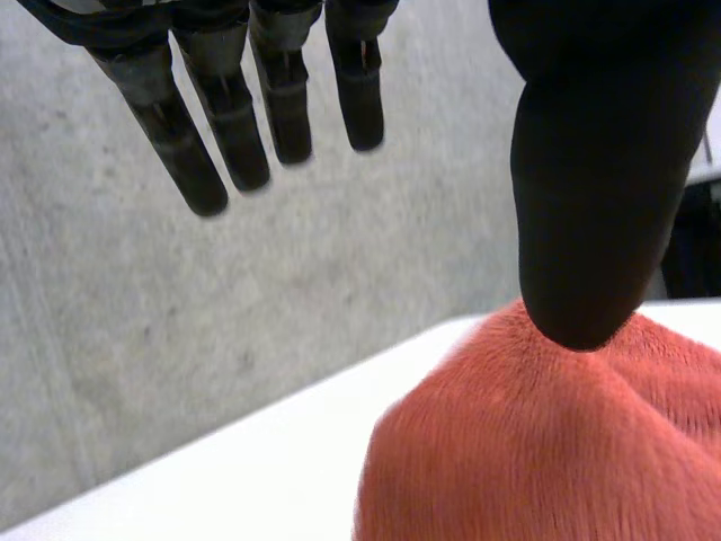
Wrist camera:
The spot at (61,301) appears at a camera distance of 50 cm.
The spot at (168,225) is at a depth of 58 cm.
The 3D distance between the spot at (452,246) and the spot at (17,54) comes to 74 cm.
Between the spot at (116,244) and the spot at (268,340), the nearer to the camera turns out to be the spot at (116,244).
